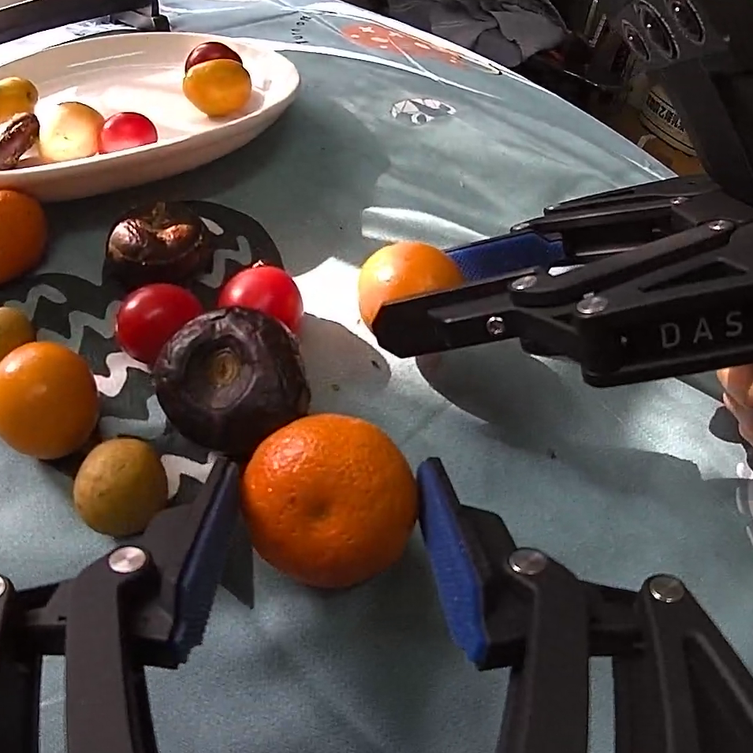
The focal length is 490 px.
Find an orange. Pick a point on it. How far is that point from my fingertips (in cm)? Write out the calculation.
Where the fingertips would meet: pixel (324, 471), depth ≈ 13.1 cm
Orange: pixel (327, 486), depth ≈ 10.7 cm
Forward = object depth − fingertip depth = 10.7 − 13.1 = -2.4 cm
Right of the fingertips ≈ 0.1 cm
Down from the fingertips ≈ -0.3 cm
Distance = √(forward² + right² + down²) = √((-2.4)² + 0.1² + (-0.3)²) = 2.4 cm
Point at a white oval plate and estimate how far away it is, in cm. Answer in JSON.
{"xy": [113, 74], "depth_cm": 31.7}
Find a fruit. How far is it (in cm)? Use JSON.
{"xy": [42, 390], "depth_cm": 12.2}
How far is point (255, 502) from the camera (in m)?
0.110
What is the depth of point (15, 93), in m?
0.223
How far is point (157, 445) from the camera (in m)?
0.146
